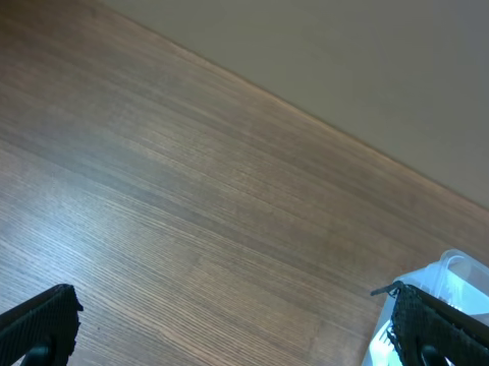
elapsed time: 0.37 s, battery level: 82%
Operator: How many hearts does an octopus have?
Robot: An octopus has three hearts.
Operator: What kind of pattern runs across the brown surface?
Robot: Streaky wood grain
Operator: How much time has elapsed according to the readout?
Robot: 0.37 s
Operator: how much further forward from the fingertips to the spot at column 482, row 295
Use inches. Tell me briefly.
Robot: Around 8.5 inches forward.
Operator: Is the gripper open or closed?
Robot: Open
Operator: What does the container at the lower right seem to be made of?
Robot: It seems to be made of clear or translucent plastic.
